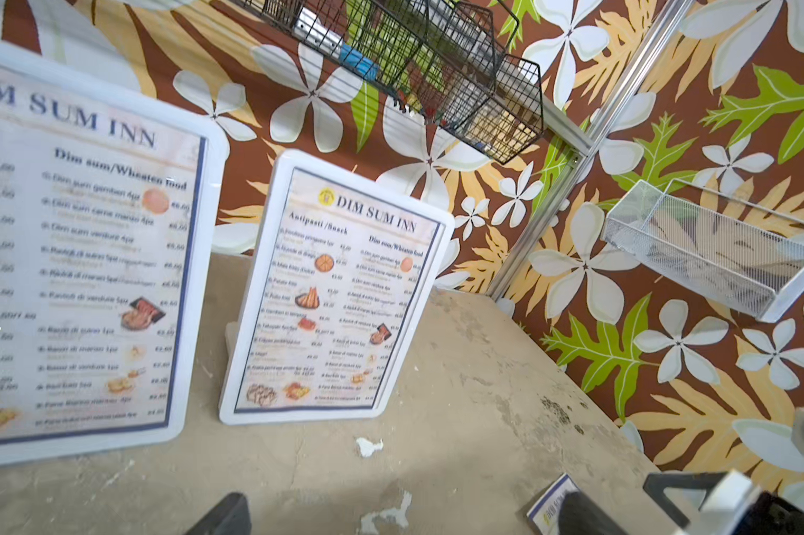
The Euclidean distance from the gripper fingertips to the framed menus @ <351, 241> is 9.1 inches.
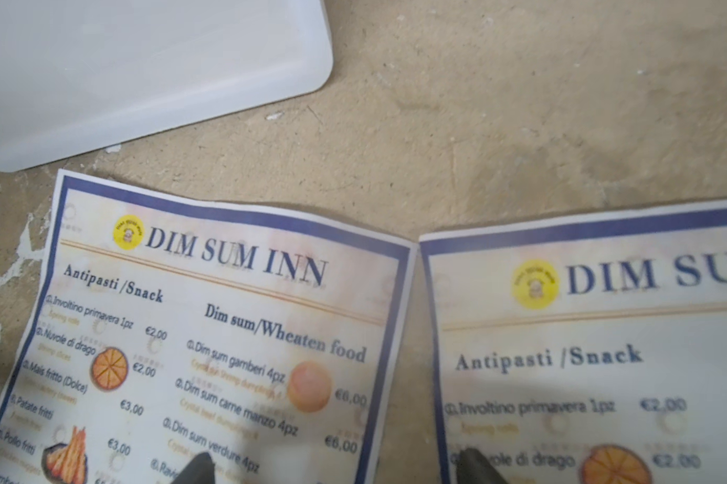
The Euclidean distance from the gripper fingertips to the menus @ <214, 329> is 2.4 inches.
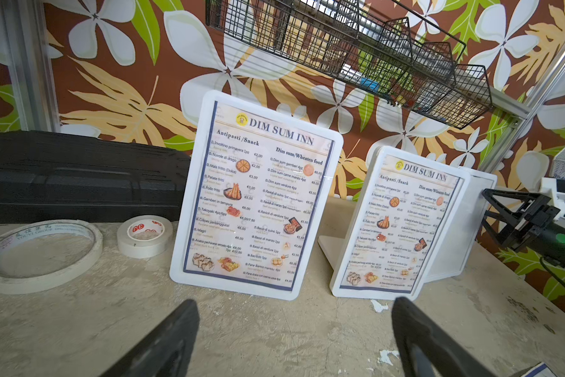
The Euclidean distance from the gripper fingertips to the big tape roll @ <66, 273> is 11.1 inches.
